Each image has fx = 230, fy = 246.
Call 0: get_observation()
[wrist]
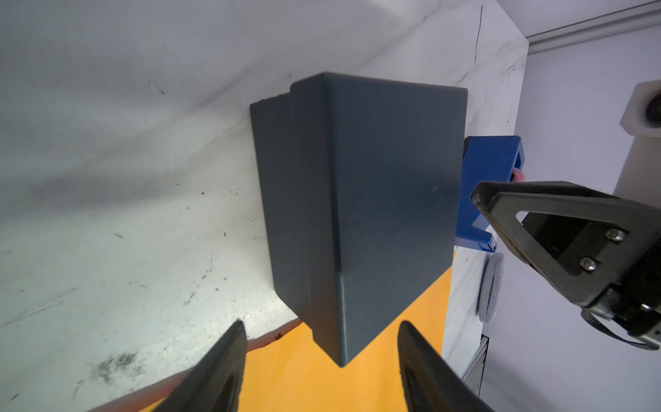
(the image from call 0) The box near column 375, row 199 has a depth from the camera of 0.113 meters.
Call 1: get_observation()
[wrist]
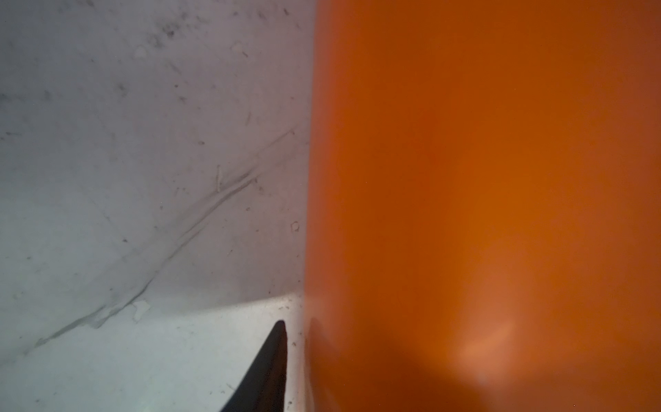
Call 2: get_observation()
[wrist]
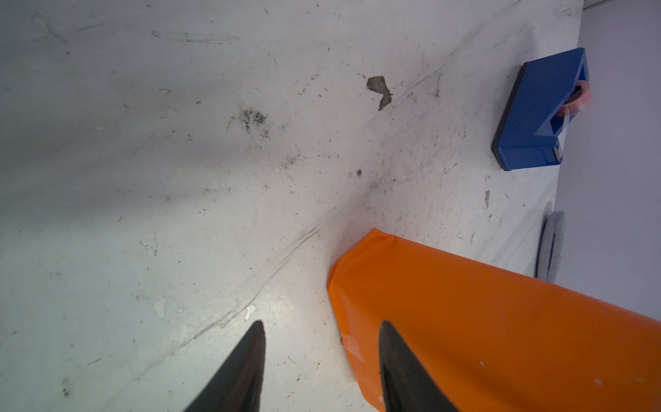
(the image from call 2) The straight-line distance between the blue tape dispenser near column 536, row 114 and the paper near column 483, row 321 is 0.321 meters.
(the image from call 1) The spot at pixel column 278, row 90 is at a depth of 0.093 meters.
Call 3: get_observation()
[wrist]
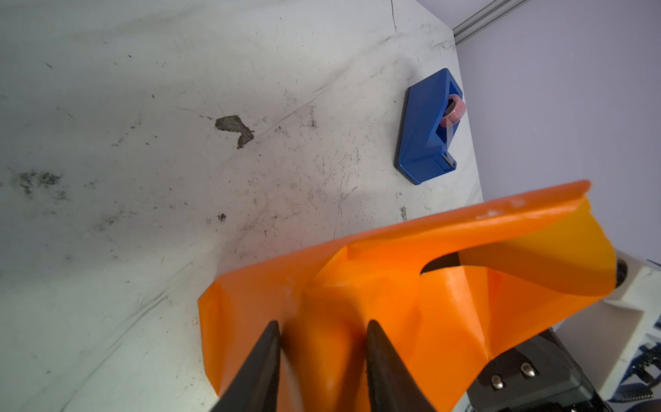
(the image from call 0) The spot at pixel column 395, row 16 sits 0.213 meters from the camera.
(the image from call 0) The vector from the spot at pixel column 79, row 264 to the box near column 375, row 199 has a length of 0.139 meters.
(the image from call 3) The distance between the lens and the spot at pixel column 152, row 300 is 0.154 meters.
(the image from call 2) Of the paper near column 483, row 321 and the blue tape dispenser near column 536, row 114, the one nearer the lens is the paper.
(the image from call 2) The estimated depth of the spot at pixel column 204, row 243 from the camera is 0.148 meters.
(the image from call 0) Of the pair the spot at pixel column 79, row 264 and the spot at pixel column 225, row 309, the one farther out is the spot at pixel column 225, row 309.
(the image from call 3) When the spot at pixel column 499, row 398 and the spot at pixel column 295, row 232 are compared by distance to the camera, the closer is the spot at pixel column 499, row 398.
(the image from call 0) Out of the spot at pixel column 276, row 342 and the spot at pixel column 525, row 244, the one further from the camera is the spot at pixel column 276, row 342.
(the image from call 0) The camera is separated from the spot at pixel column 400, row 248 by 0.136 meters.
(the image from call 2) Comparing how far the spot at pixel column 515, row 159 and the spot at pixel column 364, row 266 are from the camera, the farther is the spot at pixel column 515, row 159.
